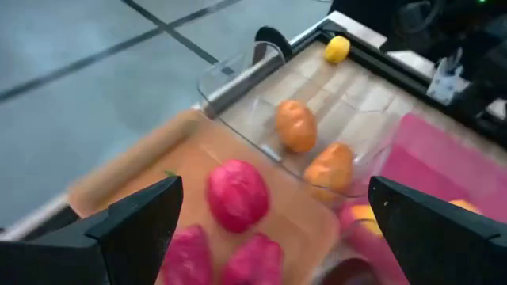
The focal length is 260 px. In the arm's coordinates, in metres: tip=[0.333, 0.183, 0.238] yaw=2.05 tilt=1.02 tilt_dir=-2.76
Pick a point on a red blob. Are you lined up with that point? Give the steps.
Red blob: at (238, 196)
Where the gripper would land if lowered vertically: (237, 275)
Offset right in the image: about -0.002 m
Offset up in the image: about 0.080 m
Image right, in the arm's axes = (cos(yaw), sin(yaw)) = (cos(2.05), sin(2.05)) = (-0.461, 0.887)
Image up, in the arm's axes = (-sin(yaw), cos(yaw)) = (-0.887, -0.461)
Move = offset right * image right + offset up * image up = -0.002 * (-0.461, 0.887) + 0.080 * (-0.887, -0.461) = (-0.070, -0.039) m
Goal = tip + move = (0.333, 0.183) + (-0.070, -0.039) = (0.263, 0.144) m
Length of the move = sqrt((-0.070)^2 + (-0.039)^2) = 0.080 m
Lined up (within 0.02 m)? 0.080 >= 0.02, so no
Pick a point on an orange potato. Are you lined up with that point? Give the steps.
Orange potato: at (296, 126)
Where the gripper would land if lowered vertically: (237, 275)
Offset right in the image: about 0.082 m
Offset up in the image: about 0.210 m
Image right, in the arm's axes = (cos(yaw), sin(yaw)) = (cos(2.05), sin(2.05)) = (-0.461, 0.887)
Image up, in the arm's axes = (-sin(yaw), cos(yaw)) = (-0.887, -0.461)
Move = offset right * image right + offset up * image up = 0.082 * (-0.461, 0.887) + 0.210 * (-0.887, -0.461) = (-0.224, -0.024) m
Goal = tip + move = (0.333, 0.183) + (-0.224, -0.024) = (0.109, 0.159) m
Length of the move = sqrt((-0.224)^2 + (-0.024)^2) = 0.225 m
Lined up (within 0.02 m)? 0.225 >= 0.02, so no
